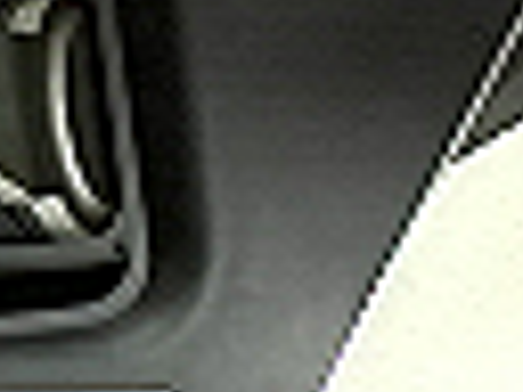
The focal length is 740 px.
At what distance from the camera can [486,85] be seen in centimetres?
36.8

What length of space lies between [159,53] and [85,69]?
5.4 centimetres

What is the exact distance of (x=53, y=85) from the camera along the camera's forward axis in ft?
1.057

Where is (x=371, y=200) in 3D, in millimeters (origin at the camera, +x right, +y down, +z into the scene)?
(54, 2, 376)

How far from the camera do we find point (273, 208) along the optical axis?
38.2 centimetres

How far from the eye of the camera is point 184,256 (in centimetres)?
38.9

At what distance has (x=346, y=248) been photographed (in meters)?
0.378

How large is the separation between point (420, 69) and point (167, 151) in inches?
5.31

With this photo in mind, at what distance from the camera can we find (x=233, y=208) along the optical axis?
38.5cm

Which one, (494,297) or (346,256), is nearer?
(346,256)

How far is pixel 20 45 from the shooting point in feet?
1.013

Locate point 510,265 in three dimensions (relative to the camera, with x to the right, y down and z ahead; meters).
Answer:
(0.215, 0.060, 0.665)

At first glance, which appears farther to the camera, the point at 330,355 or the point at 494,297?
the point at 494,297

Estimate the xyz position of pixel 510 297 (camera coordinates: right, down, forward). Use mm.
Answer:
(216, 89, 669)

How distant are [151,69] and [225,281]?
119 mm

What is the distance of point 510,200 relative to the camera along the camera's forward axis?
0.656 m

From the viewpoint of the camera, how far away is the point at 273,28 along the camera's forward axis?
0.378 m

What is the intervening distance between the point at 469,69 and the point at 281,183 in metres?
0.108

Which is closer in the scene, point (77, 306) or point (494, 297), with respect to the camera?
point (77, 306)

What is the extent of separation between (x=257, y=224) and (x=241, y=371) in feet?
0.256

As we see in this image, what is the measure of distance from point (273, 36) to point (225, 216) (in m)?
0.096
